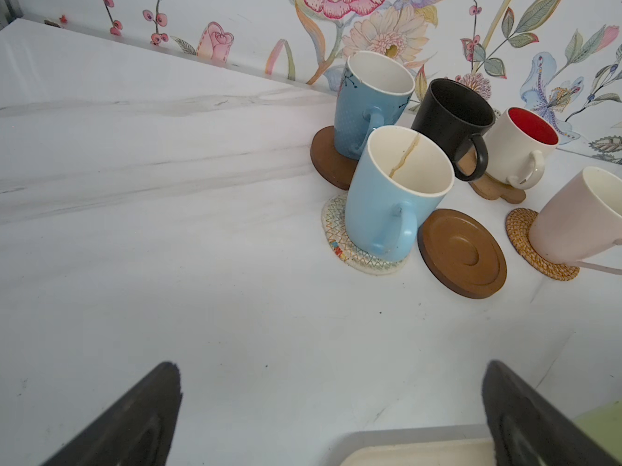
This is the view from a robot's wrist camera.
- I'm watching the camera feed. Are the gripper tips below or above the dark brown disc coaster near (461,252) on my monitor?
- below
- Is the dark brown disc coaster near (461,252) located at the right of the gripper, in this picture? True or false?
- true
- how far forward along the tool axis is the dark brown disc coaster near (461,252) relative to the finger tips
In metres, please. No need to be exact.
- 0.24 m
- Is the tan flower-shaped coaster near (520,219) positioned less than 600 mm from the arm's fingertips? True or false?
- true
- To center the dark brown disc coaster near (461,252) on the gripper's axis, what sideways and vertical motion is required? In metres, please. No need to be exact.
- right: 0.15 m, down: 0.13 m
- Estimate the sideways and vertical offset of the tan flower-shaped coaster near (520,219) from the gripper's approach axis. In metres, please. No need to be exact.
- right: 0.27 m, down: 0.13 m
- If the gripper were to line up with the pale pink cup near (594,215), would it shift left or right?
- right
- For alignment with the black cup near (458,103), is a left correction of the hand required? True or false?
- false
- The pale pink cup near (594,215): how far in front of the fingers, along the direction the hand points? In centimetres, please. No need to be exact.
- 23 cm
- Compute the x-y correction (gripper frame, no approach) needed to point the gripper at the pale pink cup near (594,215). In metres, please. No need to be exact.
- right: 0.28 m, down: 0.07 m
